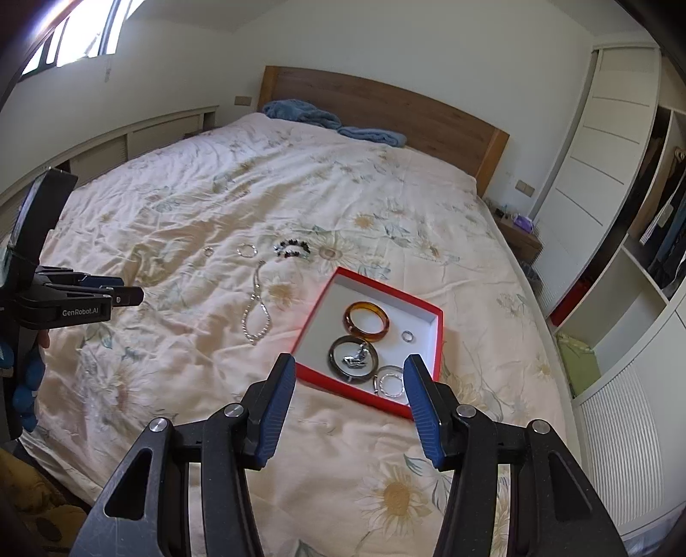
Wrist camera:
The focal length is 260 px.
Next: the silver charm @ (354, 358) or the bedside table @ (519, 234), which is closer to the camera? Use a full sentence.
Checking the silver charm @ (354, 358) against the bedside table @ (519, 234), the one with less depth is the silver charm.

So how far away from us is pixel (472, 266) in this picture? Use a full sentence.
Pixel (472, 266) lies at roughly 68 cm from the camera.

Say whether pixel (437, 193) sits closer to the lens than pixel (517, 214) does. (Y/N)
Y

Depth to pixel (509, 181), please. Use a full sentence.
The depth of pixel (509, 181) is 165 cm.

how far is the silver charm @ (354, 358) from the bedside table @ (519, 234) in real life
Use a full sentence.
Taking depth into account, the bedside table @ (519, 234) and the silver charm @ (354, 358) are 171 cm apart.

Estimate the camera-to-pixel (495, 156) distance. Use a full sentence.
The estimated depth of pixel (495, 156) from the camera is 151 cm.

